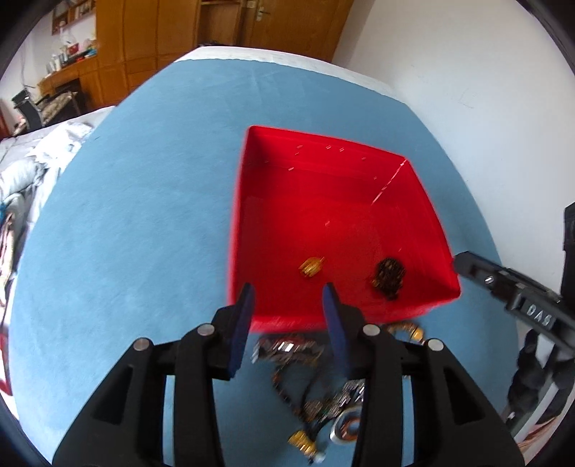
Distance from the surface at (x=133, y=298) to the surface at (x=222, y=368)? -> 0.178 m.
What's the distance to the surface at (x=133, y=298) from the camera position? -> 0.177 m.
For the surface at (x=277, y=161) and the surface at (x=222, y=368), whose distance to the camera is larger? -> The surface at (x=277, y=161).
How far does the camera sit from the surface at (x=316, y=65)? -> 0.721 m.
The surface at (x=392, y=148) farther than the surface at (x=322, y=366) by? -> 0.252 m.
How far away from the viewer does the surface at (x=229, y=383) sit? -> 0.161 m.
